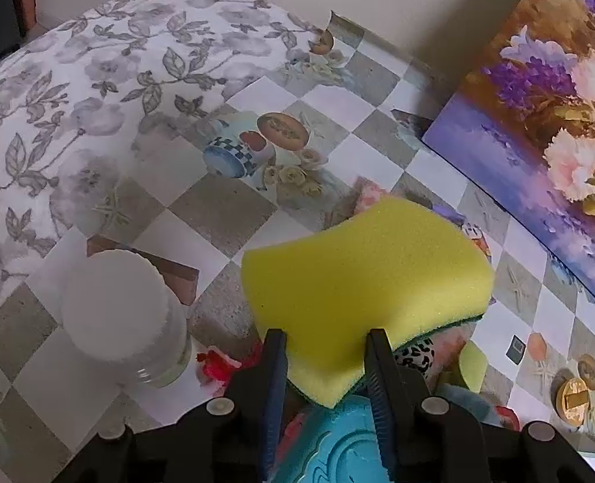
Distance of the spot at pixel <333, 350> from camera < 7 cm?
No.
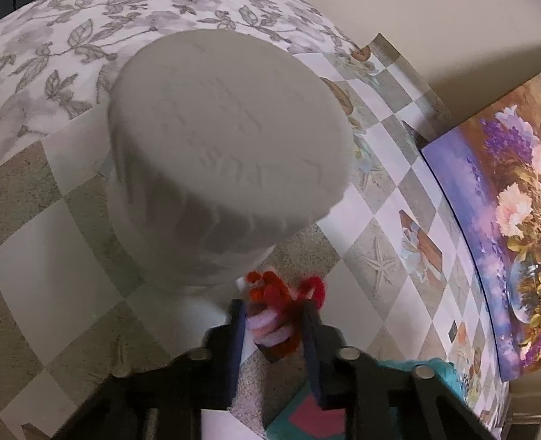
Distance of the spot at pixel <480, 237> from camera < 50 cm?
Yes.
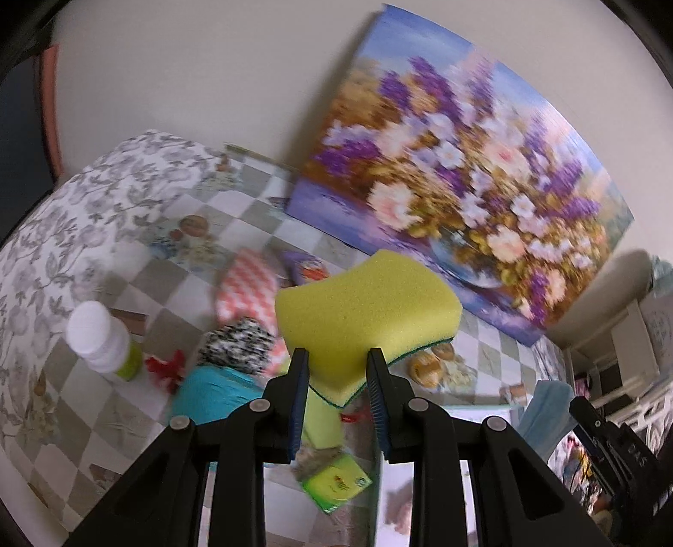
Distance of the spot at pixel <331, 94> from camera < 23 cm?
No.
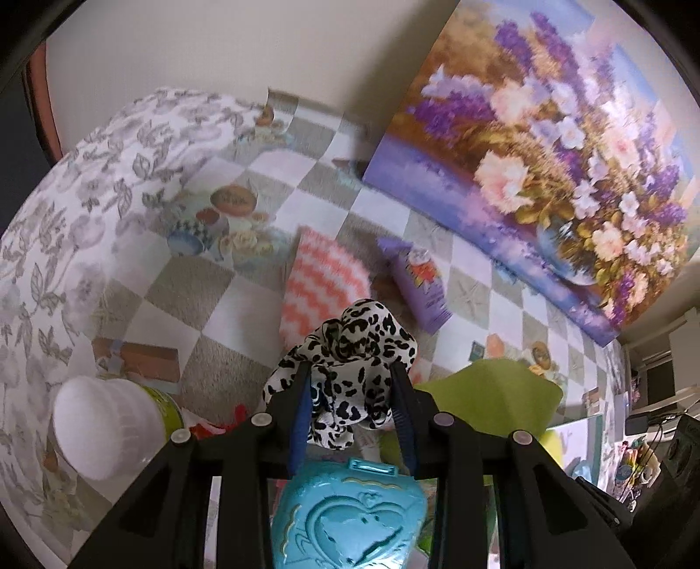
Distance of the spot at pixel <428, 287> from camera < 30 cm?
Yes.
